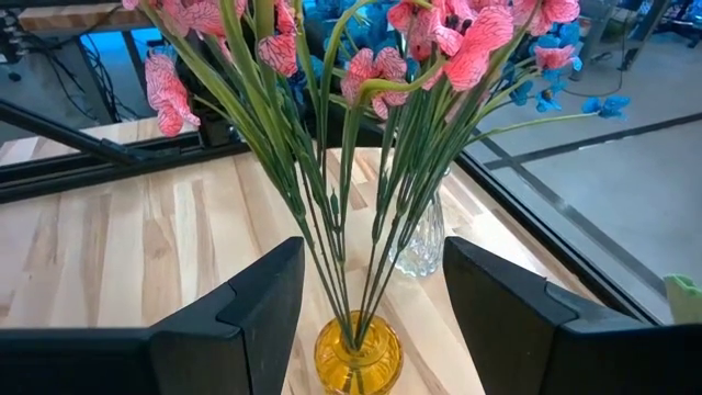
Q1. When shrinking the frame from the left edge only, which survives the crop longest, the yellow vase or the blossom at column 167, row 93?
A1. the yellow vase

Q2. The arm sets a ruler down so it separates the yellow vase from the blossom. Which side of the ruler is the yellow vase on in the image, left or right?
A2. right

Q3. Suppose a depth sensor read the yellow vase as exactly as far away as the blossom, and the reading for the blossom was accurate. Was the reading for the yellow vase too low or too high?
A3. too low

Q4. In a depth image where larger numbers mean farther from the camera, which would have the larger value, the yellow vase or the blossom?
A4. the yellow vase

Q5. If the robot must leave behind whichever item appears nearer the top of the photo, which of the blossom or the yellow vase does it take?
A5. the yellow vase

